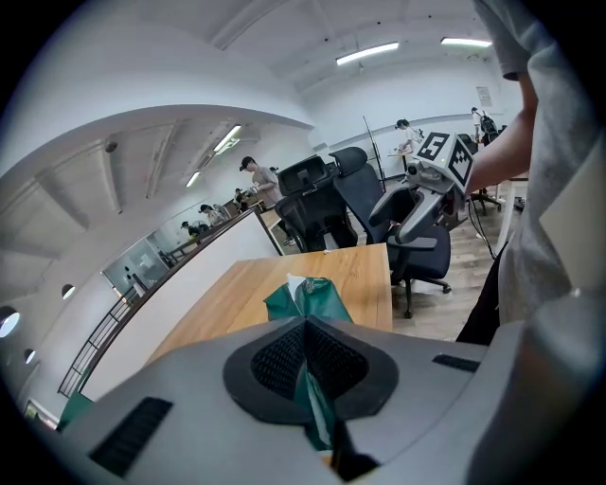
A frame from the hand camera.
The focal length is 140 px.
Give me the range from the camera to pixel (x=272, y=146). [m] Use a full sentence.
The scene depth at pixel (x=272, y=146) is 4.01 m.
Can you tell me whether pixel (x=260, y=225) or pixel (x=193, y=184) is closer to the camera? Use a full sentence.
Out of pixel (x=260, y=225) and pixel (x=193, y=184), closest to the camera is pixel (x=260, y=225).
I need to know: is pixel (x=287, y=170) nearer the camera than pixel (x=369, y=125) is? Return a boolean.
true
